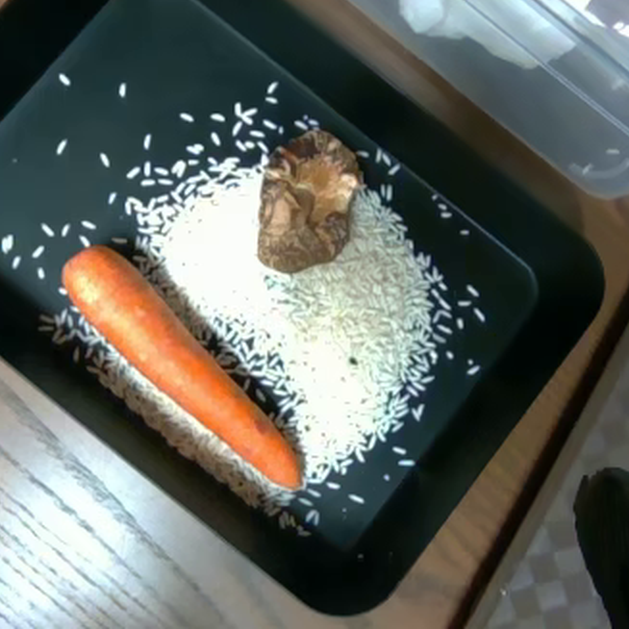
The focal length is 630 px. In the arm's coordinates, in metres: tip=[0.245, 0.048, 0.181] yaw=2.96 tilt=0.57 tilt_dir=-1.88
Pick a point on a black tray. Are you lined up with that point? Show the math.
Black tray: pixel (137, 12)
Spot straight below the gripper: (249, 405)
Error right in the image ≈ -0.055 m
Error up in the image ≈ 0.183 m
Image right, in the arm's axes = (cos(yaw), sin(yaw)) = (cos(2.96), sin(2.96)) = (-0.984, 0.181)
Image up, in the arm's axes = (-sin(yaw), cos(yaw)) = (-0.181, -0.984)
Move = error right × image right + error up × image up = -0.055 × (-0.984, 0.181) + 0.183 × (-0.181, -0.984) = (0.021, -0.190) m
Goal = tip + move = (0.245, 0.048) + (0.021, -0.190) = (0.266, -0.142) m
Length of the move = √(0.021² + (-0.190)²) = 0.191 m
Lined up (within 0.02 m)? 0.191 ≥ 0.02, so no
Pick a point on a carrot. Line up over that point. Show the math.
Carrot: pixel (112, 293)
Spot straight below the gripper: (249, 405)
Error right in the image ≈ -0.056 m
Error up in the image ≈ 0.046 m
Image right, in the arm's axes = (cos(yaw), sin(yaw)) = (cos(2.96), sin(2.96)) = (-0.984, 0.181)
Image up, in the arm's axes = (-sin(yaw), cos(yaw)) = (-0.181, -0.984)
Move = error right × image right + error up × image up = -0.056 × (-0.984, 0.181) + 0.046 × (-0.181, -0.984) = (0.047, -0.055) m
Goal = tip + move = (0.245, 0.048) + (0.047, -0.055) = (0.292, -0.007) m
Length of the move = √(0.047² + (-0.055)²) = 0.072 m
Already lined up (within 0.02 m)? 0.072 ≥ 0.02, so no
